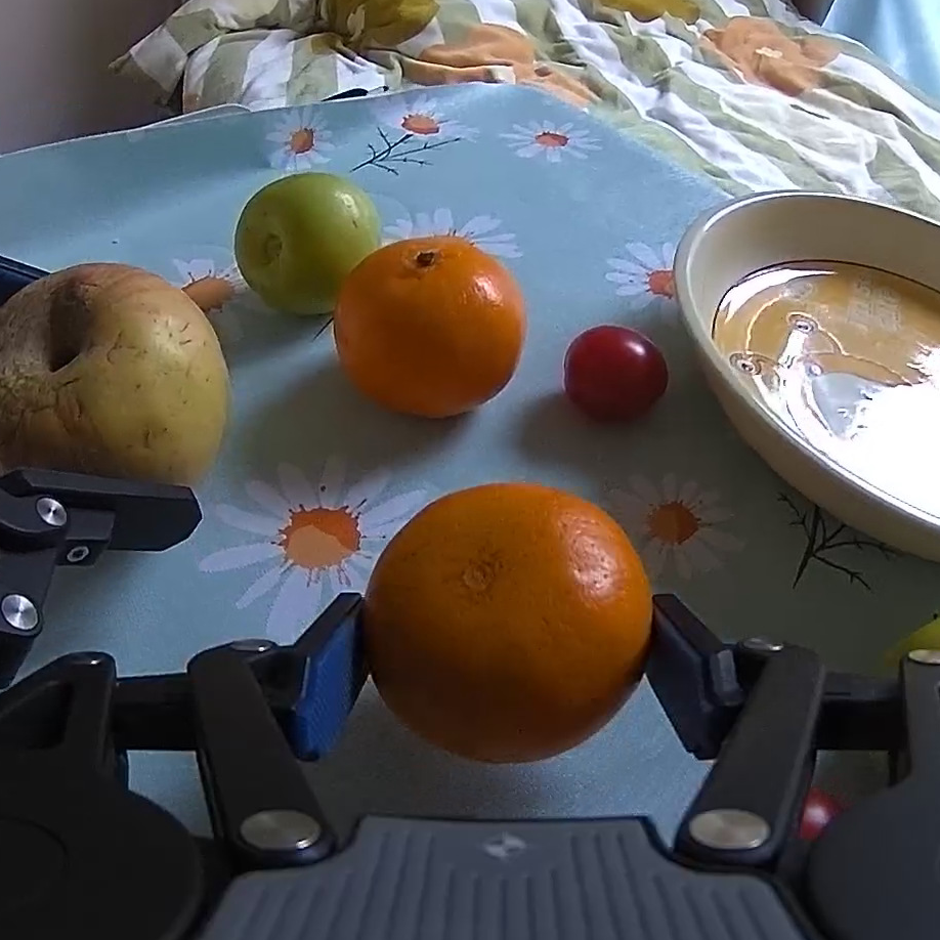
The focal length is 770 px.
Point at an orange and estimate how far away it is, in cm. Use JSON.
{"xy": [509, 624], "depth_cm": 11.6}
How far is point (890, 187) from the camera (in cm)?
82.7
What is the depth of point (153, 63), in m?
1.001
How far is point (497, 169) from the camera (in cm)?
37.5
